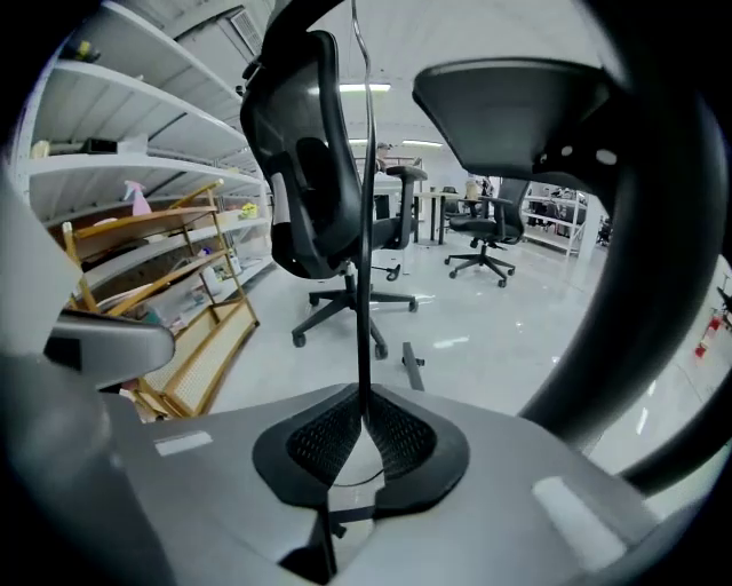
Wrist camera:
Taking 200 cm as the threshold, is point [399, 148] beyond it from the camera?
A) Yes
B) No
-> A) Yes
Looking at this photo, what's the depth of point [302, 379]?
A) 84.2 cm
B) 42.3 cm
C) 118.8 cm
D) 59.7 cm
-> D) 59.7 cm
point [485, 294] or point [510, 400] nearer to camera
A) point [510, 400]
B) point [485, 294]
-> A) point [510, 400]
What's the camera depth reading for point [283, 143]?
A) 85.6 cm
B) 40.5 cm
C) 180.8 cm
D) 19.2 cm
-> B) 40.5 cm
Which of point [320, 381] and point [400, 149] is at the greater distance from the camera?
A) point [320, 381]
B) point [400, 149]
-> B) point [400, 149]
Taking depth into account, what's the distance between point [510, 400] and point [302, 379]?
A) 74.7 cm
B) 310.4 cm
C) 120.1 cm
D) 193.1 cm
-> A) 74.7 cm
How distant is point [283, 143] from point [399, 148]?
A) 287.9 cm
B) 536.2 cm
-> B) 536.2 cm
